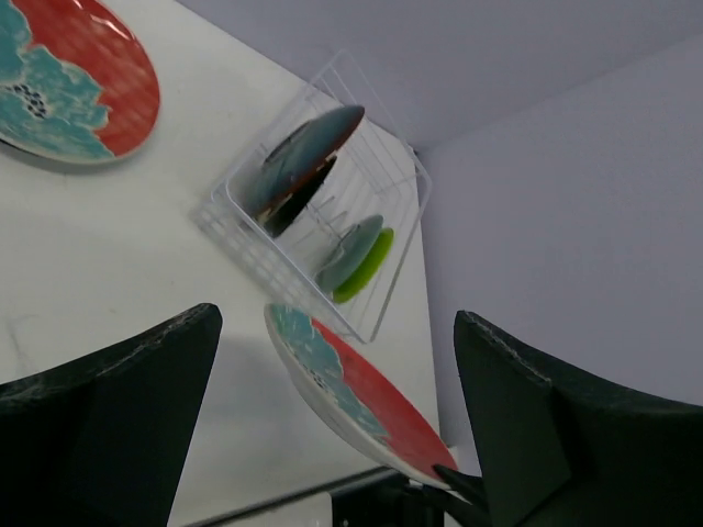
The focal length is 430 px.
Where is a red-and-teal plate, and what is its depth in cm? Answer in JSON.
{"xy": [79, 85], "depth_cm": 46.9}
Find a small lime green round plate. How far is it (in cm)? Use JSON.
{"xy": [359, 279], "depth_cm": 63.6}
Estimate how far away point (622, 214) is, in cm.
78.1
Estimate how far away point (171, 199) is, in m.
0.55
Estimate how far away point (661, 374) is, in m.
0.71
